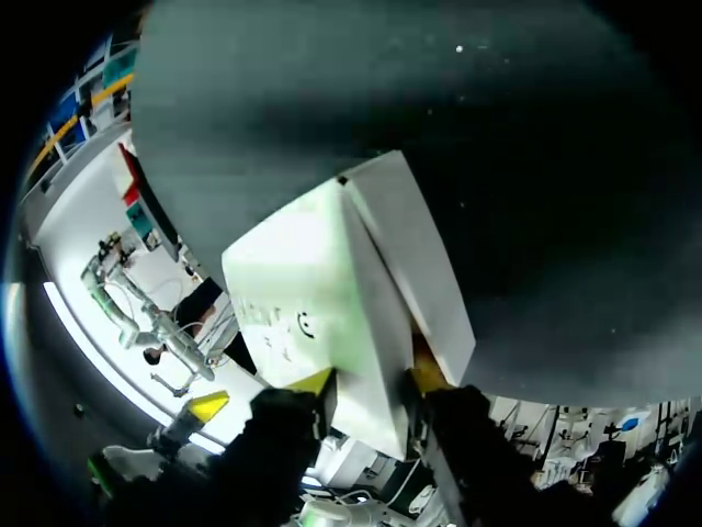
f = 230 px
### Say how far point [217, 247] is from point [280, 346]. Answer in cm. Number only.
29.6

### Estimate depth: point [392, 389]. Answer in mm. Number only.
95

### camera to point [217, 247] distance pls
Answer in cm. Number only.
34.3

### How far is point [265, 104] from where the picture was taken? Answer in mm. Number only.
97

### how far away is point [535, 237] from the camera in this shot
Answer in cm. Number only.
8.0

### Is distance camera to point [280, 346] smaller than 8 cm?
no

